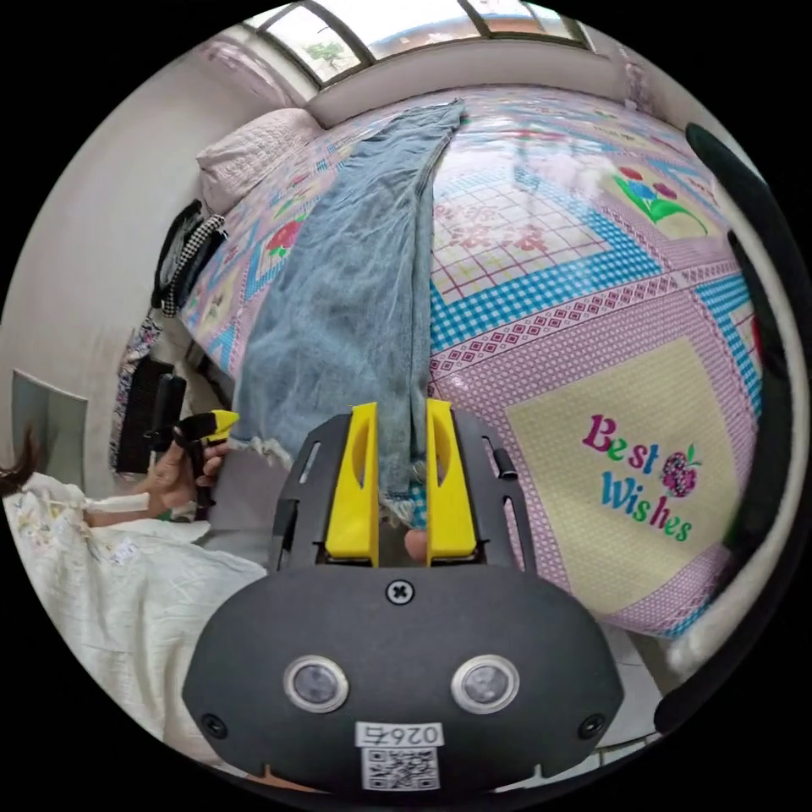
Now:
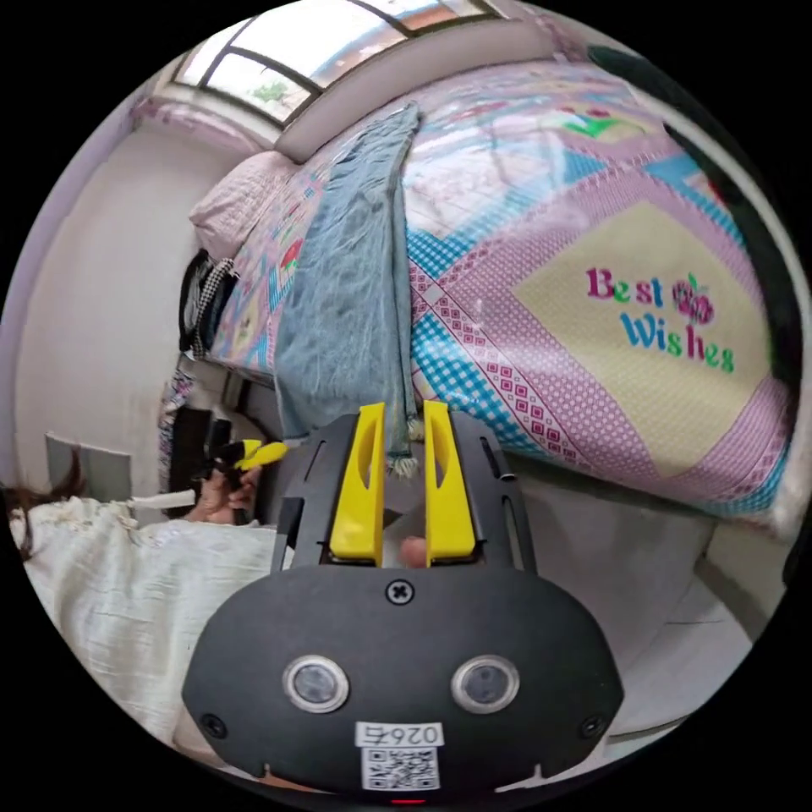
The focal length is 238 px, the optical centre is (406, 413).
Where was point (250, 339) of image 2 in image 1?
[218, 324]
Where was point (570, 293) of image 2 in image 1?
[566, 434]
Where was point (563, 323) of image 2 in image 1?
[545, 465]
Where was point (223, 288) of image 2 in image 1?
[208, 245]
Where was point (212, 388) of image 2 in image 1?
[178, 342]
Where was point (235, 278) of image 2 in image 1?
[223, 237]
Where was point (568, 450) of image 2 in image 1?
hidden
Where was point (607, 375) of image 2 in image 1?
[565, 530]
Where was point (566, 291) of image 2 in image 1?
[562, 431]
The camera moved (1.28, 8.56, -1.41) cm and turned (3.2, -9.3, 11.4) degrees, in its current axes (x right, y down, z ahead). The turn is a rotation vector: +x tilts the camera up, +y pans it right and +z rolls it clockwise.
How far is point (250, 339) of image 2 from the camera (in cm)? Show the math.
Match in image 1: (218, 324)
Lens distortion: too large to triangulate
Depth ~ 48.6 cm
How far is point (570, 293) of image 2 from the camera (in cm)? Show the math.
Match in image 1: (566, 434)
Lens distortion: too large to triangulate
Depth ~ 13.7 cm
